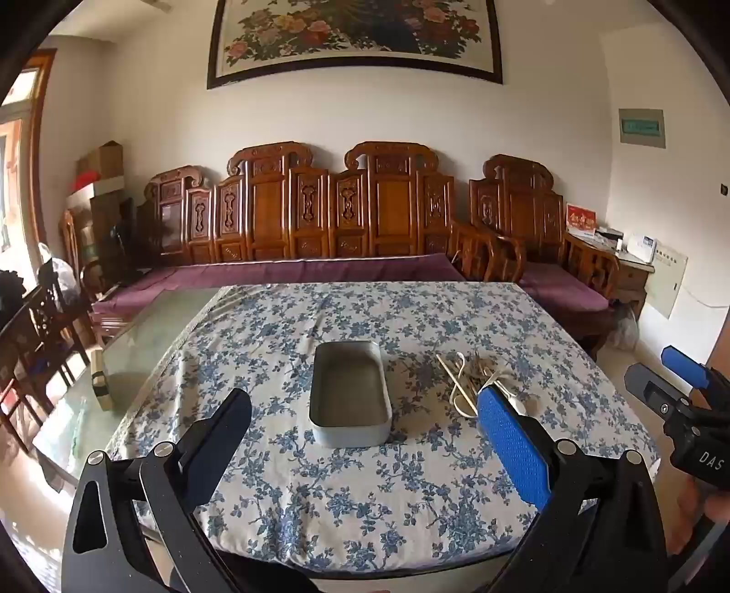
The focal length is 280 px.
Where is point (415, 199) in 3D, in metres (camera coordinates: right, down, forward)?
(0.280, -0.611, 1.444)

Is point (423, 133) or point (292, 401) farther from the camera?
point (423, 133)

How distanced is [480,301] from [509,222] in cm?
97.7

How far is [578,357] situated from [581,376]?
0.261 feet

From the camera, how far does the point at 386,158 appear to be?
137.5cm

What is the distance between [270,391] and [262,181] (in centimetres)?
133.5

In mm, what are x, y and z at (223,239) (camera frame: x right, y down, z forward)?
(-843, -424, 1489)

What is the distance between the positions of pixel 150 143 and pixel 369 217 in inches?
65.40

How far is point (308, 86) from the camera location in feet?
3.954

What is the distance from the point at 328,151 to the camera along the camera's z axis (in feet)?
4.564

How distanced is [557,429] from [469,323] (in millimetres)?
372

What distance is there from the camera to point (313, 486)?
1.081 ft

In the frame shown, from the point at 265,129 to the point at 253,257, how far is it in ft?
2.567

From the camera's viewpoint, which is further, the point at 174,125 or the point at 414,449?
the point at 174,125

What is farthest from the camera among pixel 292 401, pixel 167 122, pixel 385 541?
pixel 167 122

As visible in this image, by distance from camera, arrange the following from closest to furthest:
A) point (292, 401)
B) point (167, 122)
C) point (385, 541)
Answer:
point (385, 541) → point (292, 401) → point (167, 122)

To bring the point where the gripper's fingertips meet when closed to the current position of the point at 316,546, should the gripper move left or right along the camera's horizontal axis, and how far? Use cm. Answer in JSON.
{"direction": "left", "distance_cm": 5.8}

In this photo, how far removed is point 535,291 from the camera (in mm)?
1062

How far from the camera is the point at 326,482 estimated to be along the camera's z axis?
1.099ft

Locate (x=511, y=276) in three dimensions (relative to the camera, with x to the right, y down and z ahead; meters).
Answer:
(0.613, -0.142, 1.055)

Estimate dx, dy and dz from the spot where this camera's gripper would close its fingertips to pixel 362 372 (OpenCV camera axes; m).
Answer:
(-0.003, 0.086, 0.411)

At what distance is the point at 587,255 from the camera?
4.009 ft

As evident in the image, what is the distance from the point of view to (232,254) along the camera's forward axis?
4.967 feet

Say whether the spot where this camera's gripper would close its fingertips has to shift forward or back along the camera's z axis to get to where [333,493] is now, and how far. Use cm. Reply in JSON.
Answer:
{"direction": "forward", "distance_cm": 18.9}

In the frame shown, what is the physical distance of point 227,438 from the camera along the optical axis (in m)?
0.087

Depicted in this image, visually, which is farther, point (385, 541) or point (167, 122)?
point (167, 122)

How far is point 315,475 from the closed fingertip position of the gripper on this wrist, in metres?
0.299
